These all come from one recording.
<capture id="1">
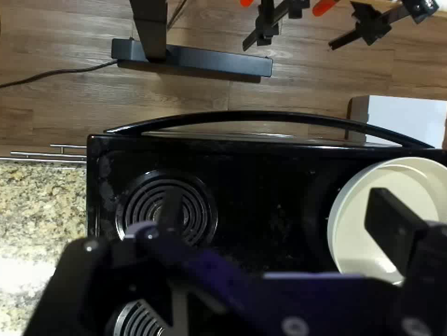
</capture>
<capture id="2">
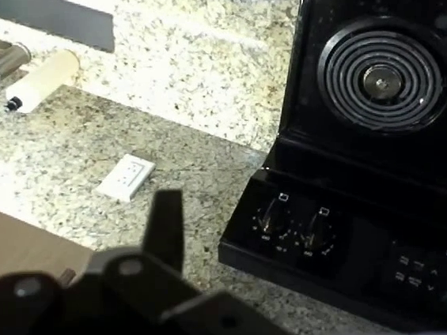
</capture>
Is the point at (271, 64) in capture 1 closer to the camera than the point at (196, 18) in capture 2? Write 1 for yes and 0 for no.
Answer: 0
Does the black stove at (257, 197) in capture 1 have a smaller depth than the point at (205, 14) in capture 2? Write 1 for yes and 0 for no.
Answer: 1
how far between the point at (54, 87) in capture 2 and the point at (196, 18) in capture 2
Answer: 0.34m
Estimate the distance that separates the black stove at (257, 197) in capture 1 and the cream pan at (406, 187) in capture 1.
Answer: 0.31m
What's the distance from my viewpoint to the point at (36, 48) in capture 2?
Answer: 1.31m
